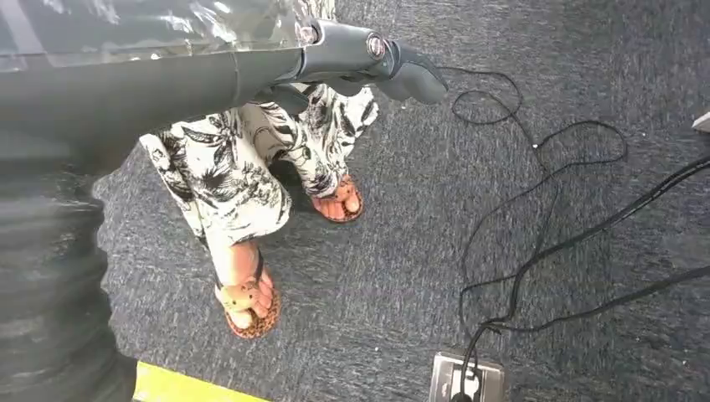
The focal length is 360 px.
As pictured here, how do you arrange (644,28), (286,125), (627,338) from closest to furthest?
1. (286,125)
2. (627,338)
3. (644,28)

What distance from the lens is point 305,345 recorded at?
65.6cm

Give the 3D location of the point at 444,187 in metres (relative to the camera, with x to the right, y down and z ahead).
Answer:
(0.172, -0.029, 0.737)

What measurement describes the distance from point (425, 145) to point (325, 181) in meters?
0.27

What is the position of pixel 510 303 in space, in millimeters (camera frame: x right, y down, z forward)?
(270, 184, 643)

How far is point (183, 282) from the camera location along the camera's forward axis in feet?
2.39

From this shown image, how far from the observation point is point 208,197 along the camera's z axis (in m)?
0.46

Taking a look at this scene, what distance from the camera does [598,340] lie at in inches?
23.92

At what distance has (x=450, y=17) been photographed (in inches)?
34.90

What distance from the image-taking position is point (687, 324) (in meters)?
0.60

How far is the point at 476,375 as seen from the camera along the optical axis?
599 mm

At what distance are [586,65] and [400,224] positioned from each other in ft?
1.85

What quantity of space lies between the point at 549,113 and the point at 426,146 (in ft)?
0.91

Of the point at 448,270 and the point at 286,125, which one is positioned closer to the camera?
the point at 286,125

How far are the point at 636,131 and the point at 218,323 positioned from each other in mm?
931

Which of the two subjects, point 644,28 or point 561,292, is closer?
point 561,292

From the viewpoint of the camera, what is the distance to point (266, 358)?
25.81 inches

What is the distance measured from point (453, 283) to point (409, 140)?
12.42 inches

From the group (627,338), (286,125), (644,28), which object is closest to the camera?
(286,125)

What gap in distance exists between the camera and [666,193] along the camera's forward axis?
2.245 feet

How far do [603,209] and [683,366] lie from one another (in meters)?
0.28

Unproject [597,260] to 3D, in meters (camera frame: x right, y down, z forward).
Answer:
(0.436, 0.109, 0.653)

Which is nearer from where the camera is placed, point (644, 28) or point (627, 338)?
point (627, 338)
